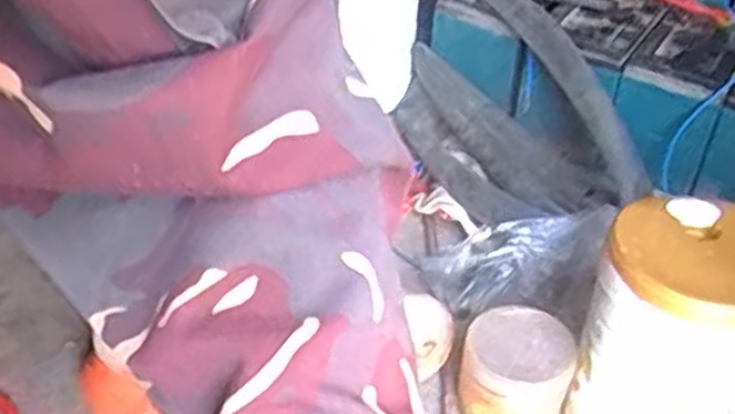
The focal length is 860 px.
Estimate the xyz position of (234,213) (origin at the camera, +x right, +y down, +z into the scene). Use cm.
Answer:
(-4.7, 0.3, 31.1)

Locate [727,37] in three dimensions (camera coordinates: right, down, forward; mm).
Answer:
(369, -171, 896)

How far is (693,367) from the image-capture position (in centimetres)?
55.4

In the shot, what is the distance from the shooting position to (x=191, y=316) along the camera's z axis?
308 mm

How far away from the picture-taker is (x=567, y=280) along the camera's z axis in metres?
0.737

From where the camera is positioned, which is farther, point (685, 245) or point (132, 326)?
point (685, 245)

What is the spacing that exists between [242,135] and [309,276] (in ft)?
0.176

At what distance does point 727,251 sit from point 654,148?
316mm

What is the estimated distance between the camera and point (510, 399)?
0.603 meters

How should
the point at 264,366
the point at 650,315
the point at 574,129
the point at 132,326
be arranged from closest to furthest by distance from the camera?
the point at 264,366, the point at 132,326, the point at 650,315, the point at 574,129

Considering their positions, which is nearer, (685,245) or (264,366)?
(264,366)

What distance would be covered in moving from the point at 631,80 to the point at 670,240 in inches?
12.85

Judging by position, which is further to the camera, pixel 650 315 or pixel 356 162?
pixel 650 315

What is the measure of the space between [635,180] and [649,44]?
16.7 cm

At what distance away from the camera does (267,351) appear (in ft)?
0.967

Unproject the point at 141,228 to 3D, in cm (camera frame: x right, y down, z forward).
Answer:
(-8.5, 0.9, 33.3)

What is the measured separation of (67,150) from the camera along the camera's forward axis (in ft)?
0.940

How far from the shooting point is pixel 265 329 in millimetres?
304

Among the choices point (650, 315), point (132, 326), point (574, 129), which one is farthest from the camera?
point (574, 129)

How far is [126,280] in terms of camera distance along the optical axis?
0.328 metres

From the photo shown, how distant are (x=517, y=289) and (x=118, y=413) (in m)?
0.346

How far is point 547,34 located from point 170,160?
2.086 ft

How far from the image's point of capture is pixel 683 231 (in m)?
0.568
